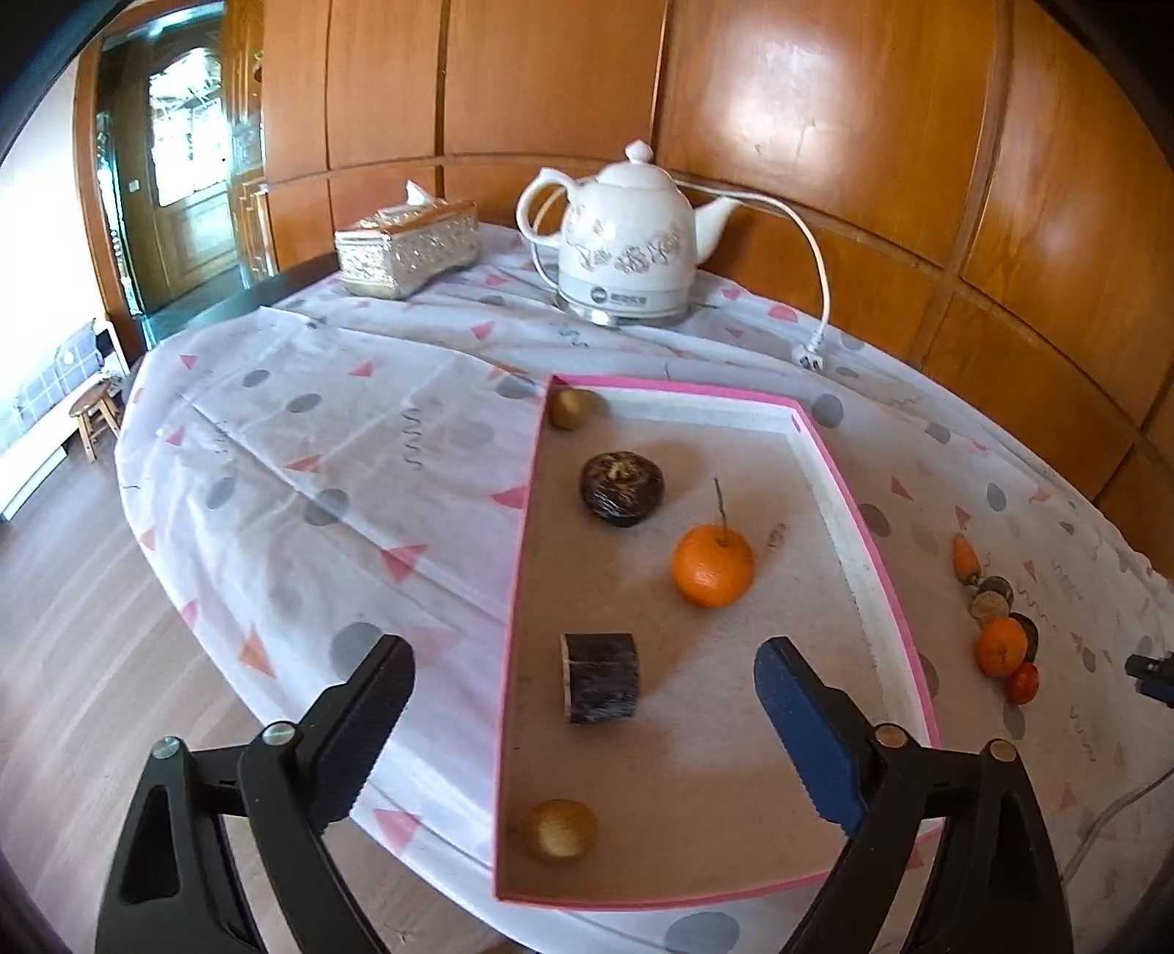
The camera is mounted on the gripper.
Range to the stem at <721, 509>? 260 mm
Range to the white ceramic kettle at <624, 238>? 374 mm
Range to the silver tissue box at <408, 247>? 446 mm
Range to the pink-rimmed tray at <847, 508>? 238 mm
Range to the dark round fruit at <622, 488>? 238 mm
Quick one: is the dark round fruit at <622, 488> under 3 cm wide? no
